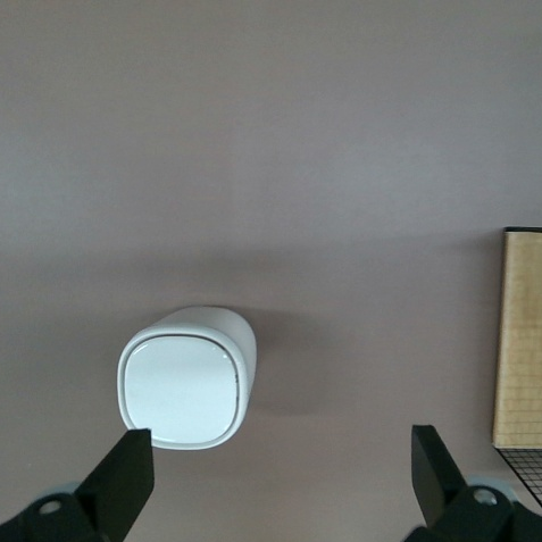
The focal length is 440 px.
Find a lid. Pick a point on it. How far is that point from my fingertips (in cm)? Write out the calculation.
Where the fingertips would meet: at (286, 423), depth: about 15.5 cm
Lid: at (178, 392), depth: about 45.1 cm
Forward = object depth - fingertip depth = 45.1 - 15.5 = 29.6 cm
Right of the fingertips: about -13.0 cm
Down from the fingertips: about 7.0 cm
Straight-line distance = sqrt(forward^2 + right^2 + down^2) = sqrt(29.6^2 + (-13.0)^2 + 7.0^2) = 33.1 cm
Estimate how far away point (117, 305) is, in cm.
57.9
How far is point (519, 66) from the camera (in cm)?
53.8
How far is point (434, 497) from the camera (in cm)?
11.0
